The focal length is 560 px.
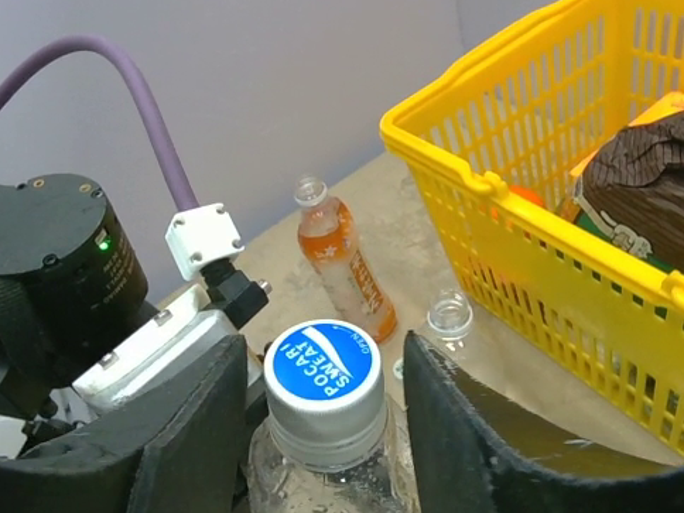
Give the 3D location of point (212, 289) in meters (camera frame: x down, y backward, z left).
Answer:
(0.010, -0.169, 0.040)

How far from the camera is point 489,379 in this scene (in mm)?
561

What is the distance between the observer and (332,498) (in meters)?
0.15

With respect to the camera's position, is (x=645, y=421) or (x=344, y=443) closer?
(x=344, y=443)

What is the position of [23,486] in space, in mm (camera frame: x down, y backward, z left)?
(18, -43, 26)

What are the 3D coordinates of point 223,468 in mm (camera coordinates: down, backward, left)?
(44, -114, 25)

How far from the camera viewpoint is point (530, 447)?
7.3 cm

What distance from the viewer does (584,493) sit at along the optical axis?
0.146 ft

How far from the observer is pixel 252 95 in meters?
0.76

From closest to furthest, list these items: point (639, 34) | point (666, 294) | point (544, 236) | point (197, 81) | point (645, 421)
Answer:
1. point (666, 294)
2. point (544, 236)
3. point (645, 421)
4. point (639, 34)
5. point (197, 81)

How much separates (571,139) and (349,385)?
58.5cm

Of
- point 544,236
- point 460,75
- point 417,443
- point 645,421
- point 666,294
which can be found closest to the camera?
point 417,443

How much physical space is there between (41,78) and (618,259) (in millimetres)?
613

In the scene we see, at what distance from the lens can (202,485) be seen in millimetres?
97

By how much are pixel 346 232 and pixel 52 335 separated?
344mm

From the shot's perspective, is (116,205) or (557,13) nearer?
(557,13)

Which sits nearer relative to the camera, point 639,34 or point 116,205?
point 639,34

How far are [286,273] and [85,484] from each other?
713mm

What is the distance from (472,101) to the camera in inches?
21.13

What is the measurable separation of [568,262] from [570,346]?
13.0 cm

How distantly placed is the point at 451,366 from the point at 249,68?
2.297ft

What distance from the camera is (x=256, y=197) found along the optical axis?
33.01 inches

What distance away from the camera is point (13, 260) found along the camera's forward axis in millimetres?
194
